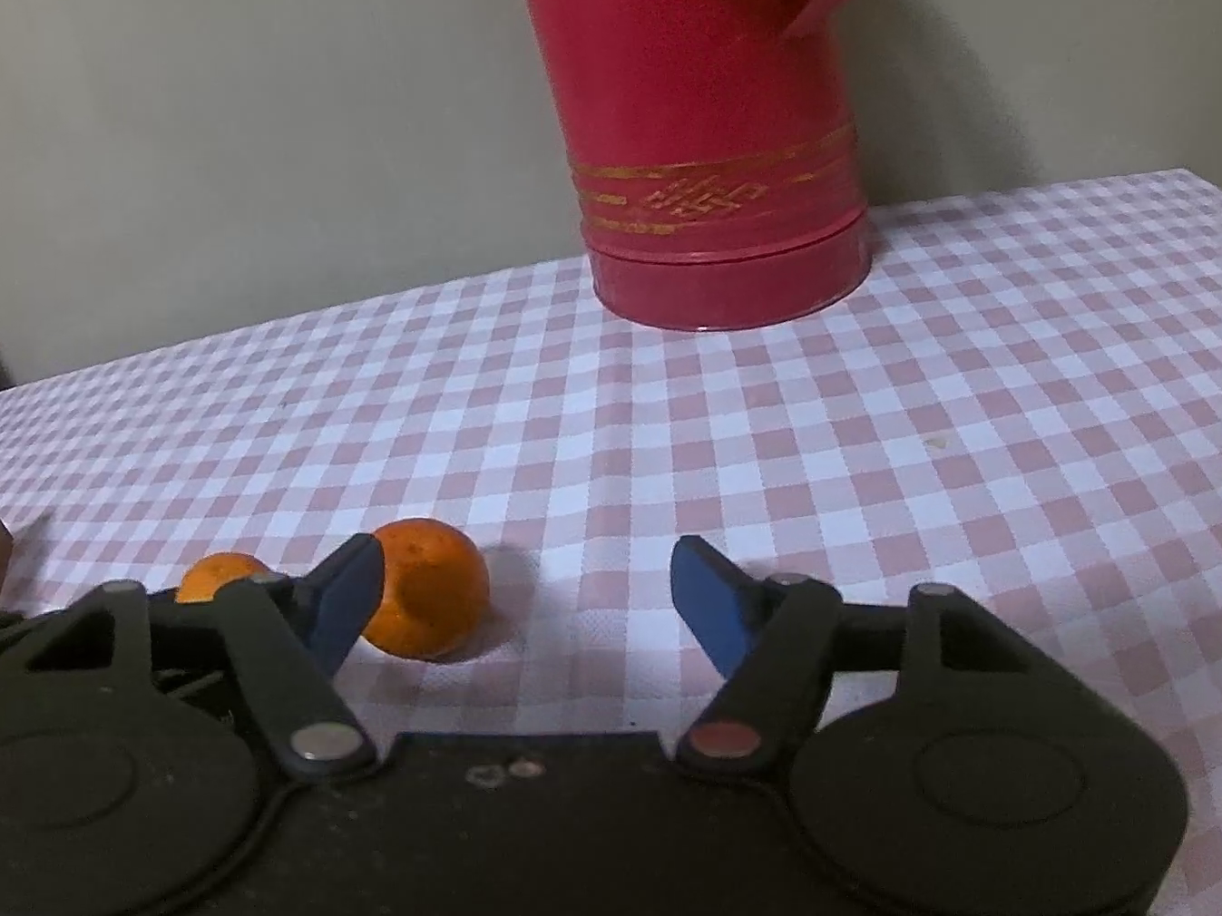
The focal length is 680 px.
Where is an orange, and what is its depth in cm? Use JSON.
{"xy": [435, 576], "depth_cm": 17.6}
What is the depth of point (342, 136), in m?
0.426
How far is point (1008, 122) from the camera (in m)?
0.341
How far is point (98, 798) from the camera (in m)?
0.041
